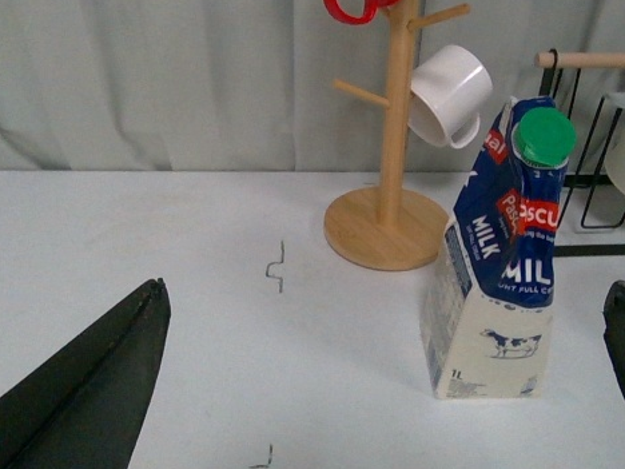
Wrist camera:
Prompt: Lateral offset direction of the green cap relative to the TCP: left or right?
[A] left
[B] right
Response: B

Prompt: If the end effector travels 20 cm straight along where it's pointed, does it stop short of the wooden mug tree?
[A] Yes
[B] No
Response: A

Prompt: I need the distance from the fingertips to the cup seen at <452, 84>.
[A] 18.9 cm
[B] 26.5 cm
[C] 13.5 cm
[D] 37.2 cm
Response: D

Prompt: how far in front of the tool tip is the green cap, along the approach
[A] 33.6 cm
[B] 16.3 cm
Response: B

Prompt: Do I correct left or right to get aligned with the wooden mug tree?
[A] right
[B] left
Response: A

